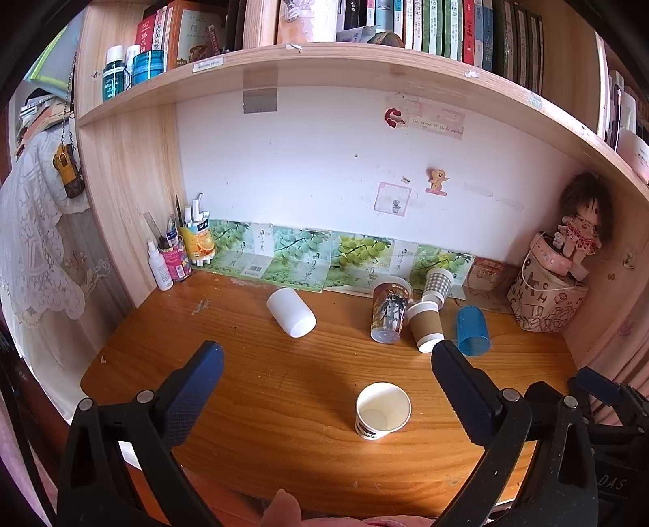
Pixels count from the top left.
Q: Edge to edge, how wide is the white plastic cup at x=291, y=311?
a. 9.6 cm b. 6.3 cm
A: b
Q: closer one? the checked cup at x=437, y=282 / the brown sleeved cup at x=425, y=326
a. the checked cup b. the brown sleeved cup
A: b
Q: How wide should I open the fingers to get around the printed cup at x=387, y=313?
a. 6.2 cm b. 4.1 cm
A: a
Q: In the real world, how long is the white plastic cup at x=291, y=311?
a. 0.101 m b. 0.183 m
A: a
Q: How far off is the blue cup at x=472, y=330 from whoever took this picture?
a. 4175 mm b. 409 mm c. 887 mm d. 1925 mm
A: b
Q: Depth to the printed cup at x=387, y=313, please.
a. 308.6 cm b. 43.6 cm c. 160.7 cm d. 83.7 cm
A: b
